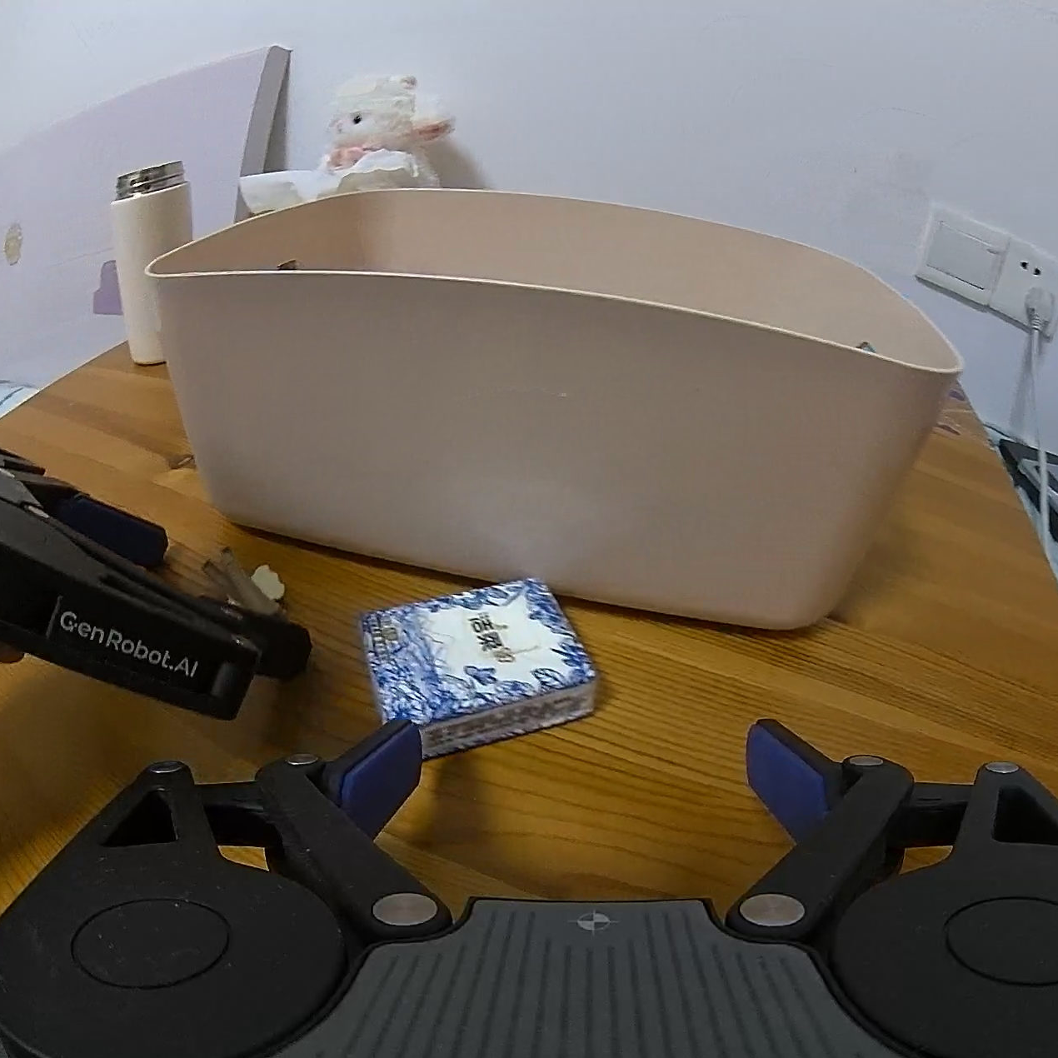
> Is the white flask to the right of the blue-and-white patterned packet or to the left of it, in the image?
left
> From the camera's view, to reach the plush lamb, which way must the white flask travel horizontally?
right
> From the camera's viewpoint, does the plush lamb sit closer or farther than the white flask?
farther
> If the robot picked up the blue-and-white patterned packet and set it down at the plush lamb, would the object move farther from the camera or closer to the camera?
farther
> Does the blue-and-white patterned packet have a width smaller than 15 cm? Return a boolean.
true
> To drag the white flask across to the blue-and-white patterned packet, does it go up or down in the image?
down
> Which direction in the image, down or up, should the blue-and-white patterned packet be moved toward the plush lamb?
up
